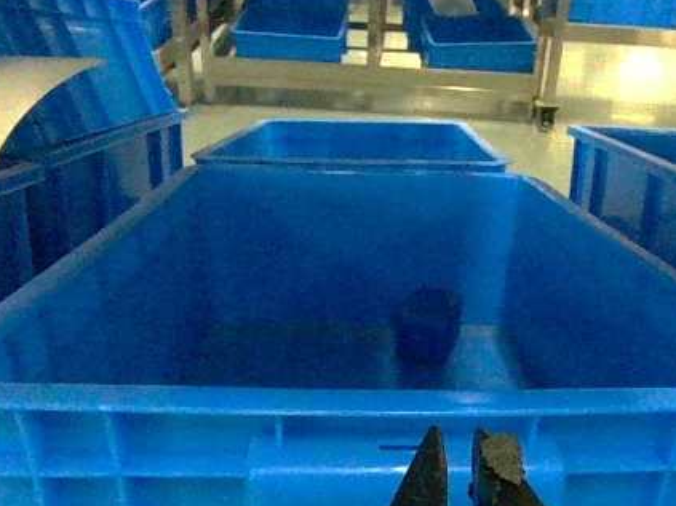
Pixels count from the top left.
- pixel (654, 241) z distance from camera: 684 millimetres
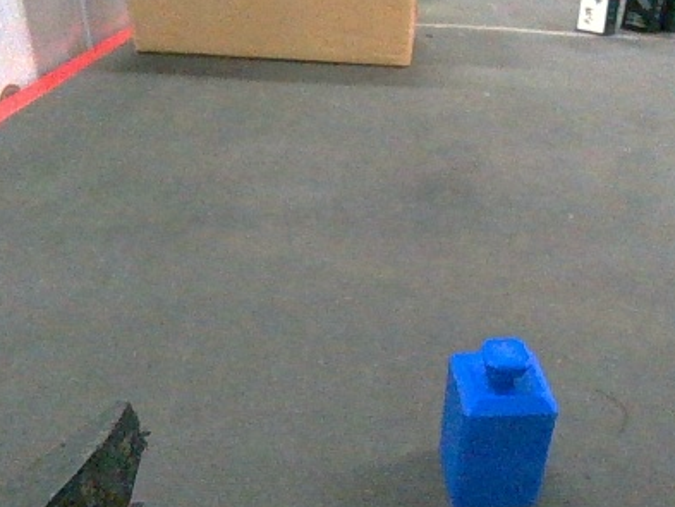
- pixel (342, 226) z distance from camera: 633 millimetres
